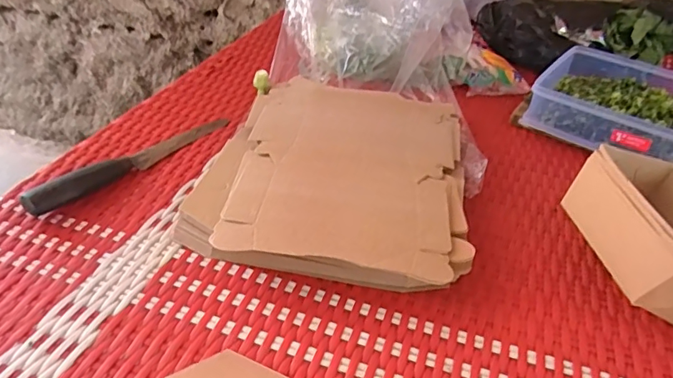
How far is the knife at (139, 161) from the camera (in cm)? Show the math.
Opposite edges: (23, 208), (228, 118)
True size parallel to the image plane ≈ 24.0 cm
Size in pixels = sqrt((228 - 23)^2 + (208 - 118)^2) = 224 px
Focal length ≈ 500 px
Distance from the camera = focal length * true size / size in pixels = 500 * 24.0 / 224 = 53.6 cm
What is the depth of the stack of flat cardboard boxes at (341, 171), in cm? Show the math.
Opposite edges: (183, 200), (474, 254)
True size parallel to the image plane ≈ 32.0 cm
Size in pixels = sqrt((474 - 183)^2 + (254 - 200)^2) = 296 px
Distance from the camera = focal length * true size / size in pixels = 500 * 32.0 / 296 = 54.1 cm
